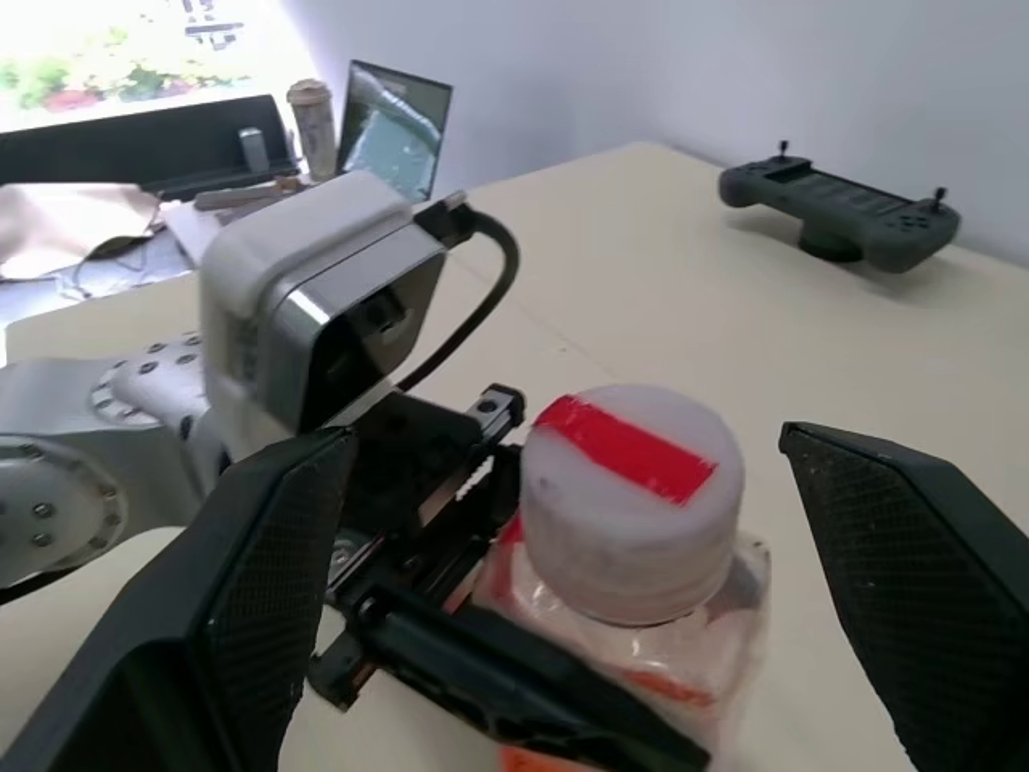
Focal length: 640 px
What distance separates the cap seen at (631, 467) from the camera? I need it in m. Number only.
0.106
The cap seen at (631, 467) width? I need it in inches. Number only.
1.5
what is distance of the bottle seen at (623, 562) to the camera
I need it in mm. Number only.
102
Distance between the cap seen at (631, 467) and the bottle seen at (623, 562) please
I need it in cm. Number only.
1.5
